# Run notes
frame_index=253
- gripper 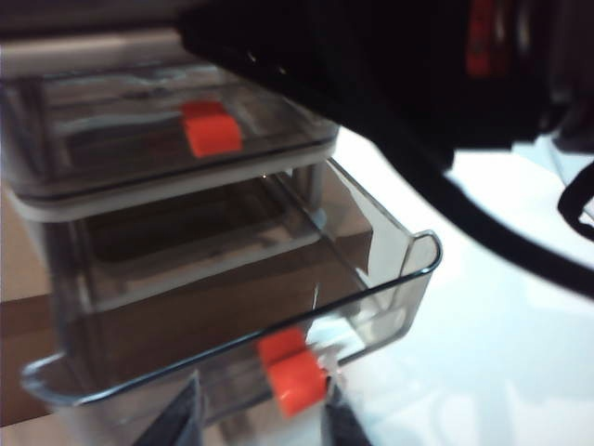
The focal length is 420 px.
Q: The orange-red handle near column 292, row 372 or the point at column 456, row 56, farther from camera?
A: orange-red handle near column 292, row 372
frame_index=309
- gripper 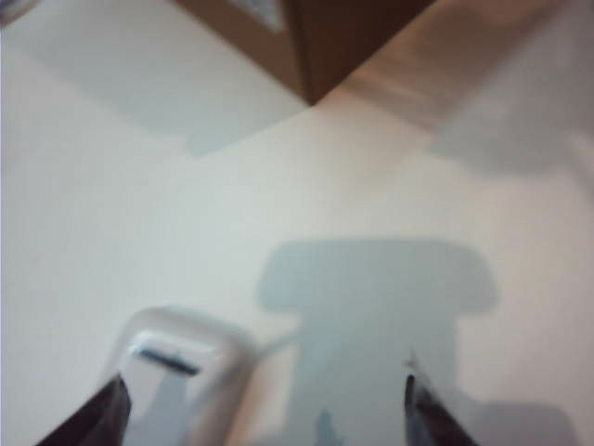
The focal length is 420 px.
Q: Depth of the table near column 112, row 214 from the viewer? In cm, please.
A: 18.5
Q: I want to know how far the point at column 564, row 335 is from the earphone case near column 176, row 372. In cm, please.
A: 13.2
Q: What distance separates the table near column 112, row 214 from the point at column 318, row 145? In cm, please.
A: 9.5
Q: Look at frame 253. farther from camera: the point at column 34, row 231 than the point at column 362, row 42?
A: Yes
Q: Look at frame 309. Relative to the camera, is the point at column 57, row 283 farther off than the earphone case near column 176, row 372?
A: Yes
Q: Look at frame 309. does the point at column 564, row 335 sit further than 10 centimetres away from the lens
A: Yes
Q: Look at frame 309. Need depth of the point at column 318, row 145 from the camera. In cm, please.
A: 18.9
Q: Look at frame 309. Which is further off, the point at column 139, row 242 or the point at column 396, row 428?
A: point at column 139, row 242
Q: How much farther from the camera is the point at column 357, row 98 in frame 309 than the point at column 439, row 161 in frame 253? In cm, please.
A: 10.2
